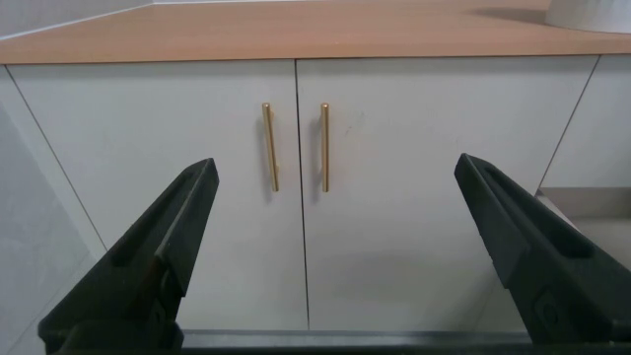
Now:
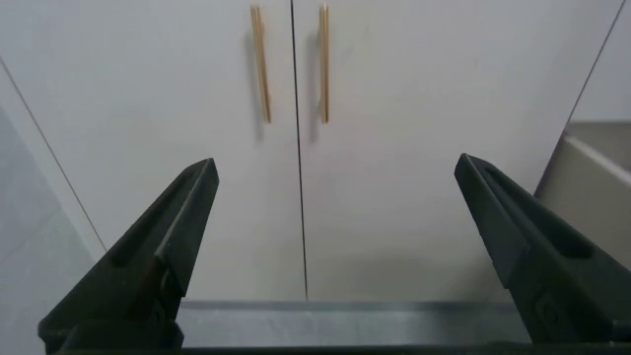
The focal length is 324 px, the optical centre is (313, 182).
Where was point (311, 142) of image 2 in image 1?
[313, 203]
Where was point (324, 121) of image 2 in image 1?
[325, 190]
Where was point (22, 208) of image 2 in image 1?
[58, 260]
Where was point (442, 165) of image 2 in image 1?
[430, 220]
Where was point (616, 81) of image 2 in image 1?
[582, 155]
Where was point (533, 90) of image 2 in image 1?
[510, 162]
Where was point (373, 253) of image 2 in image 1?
[369, 291]
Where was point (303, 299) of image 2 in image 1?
[304, 328]
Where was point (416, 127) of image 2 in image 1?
[406, 191]
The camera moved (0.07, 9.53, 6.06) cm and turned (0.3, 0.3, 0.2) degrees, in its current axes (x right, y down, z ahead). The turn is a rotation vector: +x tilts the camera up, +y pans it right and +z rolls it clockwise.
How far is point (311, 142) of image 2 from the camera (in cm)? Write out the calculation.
In image 1: (313, 203)
Lens distortion: small
Without the rotation = (313, 203) rotated by (-0.3, -0.3, -0.2) degrees = (311, 205)
Parallax in y = 205 - 142 = 63 px
Pixels from centre = 205 - 182 = 23 px
Depth = (focal length × move down - pixels from centre × move ahead) / parallax = (324 × 9.53 - 23 × 6.06) / 63 = (3087.72 - 139.38) / 63 = 2948.34 / 63 = 46.8 cm
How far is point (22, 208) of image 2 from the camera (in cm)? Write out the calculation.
In image 1: (58, 260)
Lens distortion: small
Without the rotation = (58, 260) rotated by (-0.3, -0.3, -0.2) degrees = (55, 263)
Parallax in y = 263 - 208 = 55 px
Pixels from centre = 263 - 182 = 81 px
Depth = (focal length × move down - pixels from centre × move ahead) / parallax = (324 × 9.53 - 81 × 6.06) / 55 = (3087.72 - 490.86) / 55 = 2596.86 / 55 = 47.2 cm
